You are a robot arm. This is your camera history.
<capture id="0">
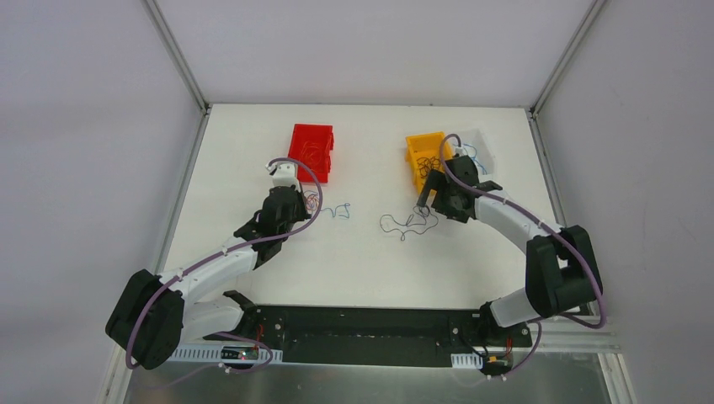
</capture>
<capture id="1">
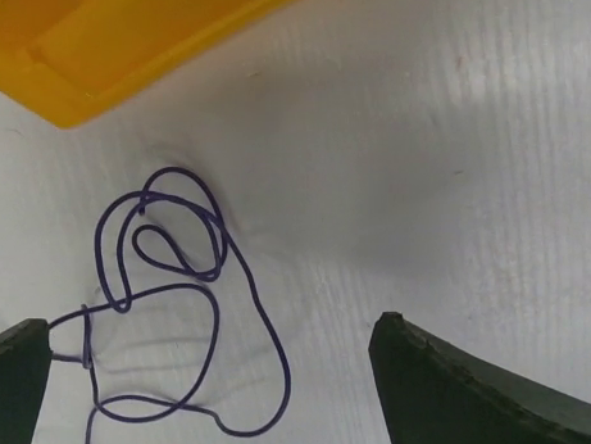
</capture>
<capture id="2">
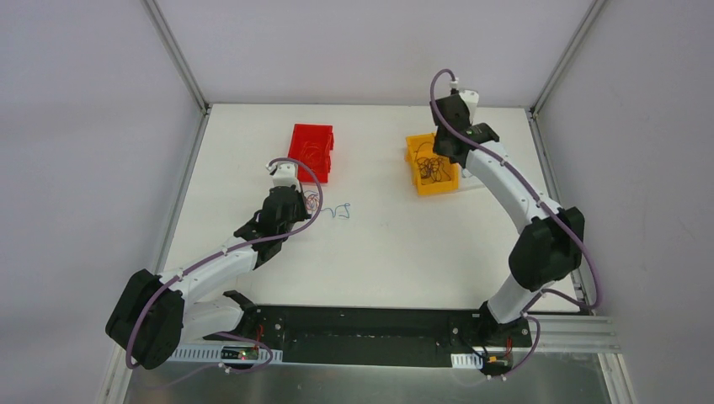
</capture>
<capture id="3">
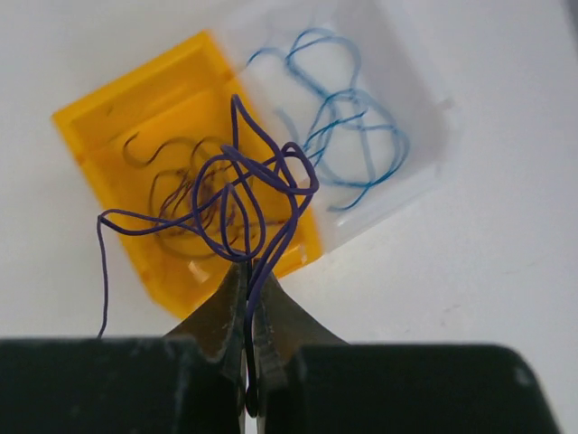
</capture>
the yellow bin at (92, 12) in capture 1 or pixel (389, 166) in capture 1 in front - The yellow bin at (92, 12) in capture 1
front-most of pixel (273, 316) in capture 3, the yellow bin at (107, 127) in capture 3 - Pixel (273, 316) in capture 3
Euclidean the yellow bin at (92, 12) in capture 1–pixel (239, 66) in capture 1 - 0.05 meters
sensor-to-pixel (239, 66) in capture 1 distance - 0.17 meters
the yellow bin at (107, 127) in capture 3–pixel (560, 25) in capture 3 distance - 0.41 meters
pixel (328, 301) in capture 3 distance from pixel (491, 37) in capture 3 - 0.28 meters
